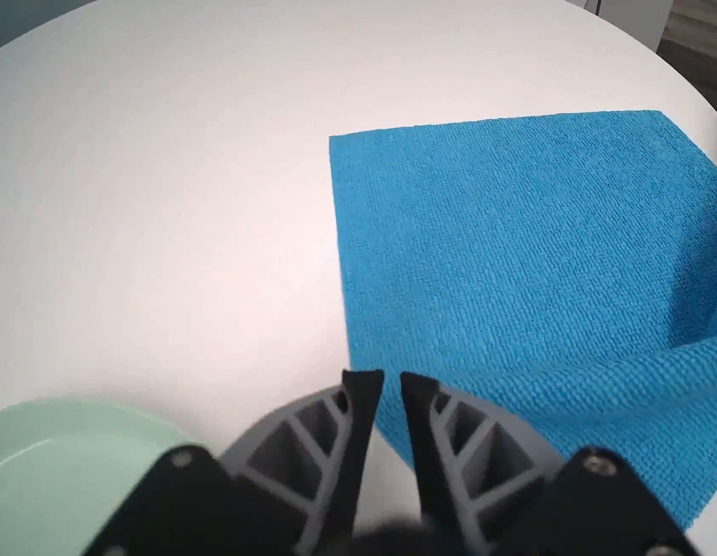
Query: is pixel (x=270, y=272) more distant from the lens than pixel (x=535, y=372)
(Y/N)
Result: Y
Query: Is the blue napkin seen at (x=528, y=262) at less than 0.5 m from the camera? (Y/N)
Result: Y
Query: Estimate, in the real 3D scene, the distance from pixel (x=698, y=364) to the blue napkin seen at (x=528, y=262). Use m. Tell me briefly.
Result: ~0.082 m
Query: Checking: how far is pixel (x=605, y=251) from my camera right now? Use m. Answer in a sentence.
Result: I'd say 0.183 m.
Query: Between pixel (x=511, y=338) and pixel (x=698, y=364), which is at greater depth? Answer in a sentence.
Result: Pixel (x=511, y=338) is the farther one.
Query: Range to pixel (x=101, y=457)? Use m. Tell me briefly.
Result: About 0.143 m.
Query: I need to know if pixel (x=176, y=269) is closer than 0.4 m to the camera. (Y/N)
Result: Y
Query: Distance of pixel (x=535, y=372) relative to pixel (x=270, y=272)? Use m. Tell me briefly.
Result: Best guess: 0.123 m.
